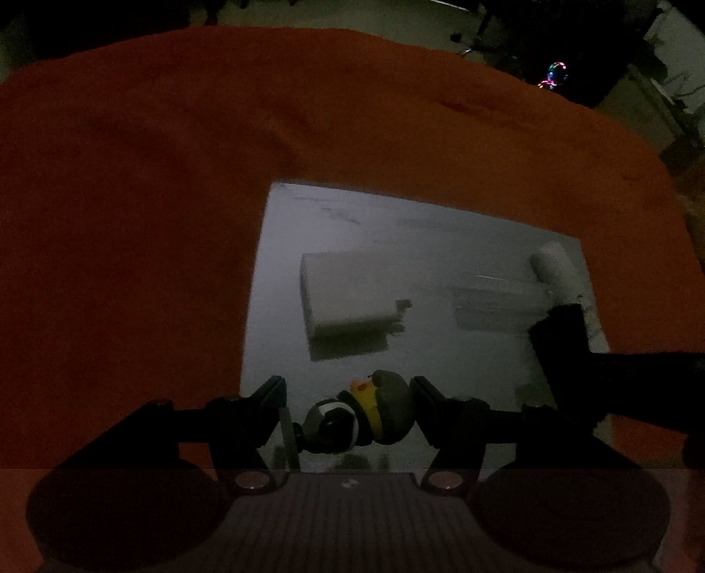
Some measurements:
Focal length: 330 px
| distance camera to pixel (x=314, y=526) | 4.7 cm. |
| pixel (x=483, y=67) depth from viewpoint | 47.2 cm. |
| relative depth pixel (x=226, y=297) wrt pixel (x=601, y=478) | 21.4 cm. |
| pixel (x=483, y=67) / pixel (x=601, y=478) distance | 68.4 cm. |
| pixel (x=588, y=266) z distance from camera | 34.6 cm. |
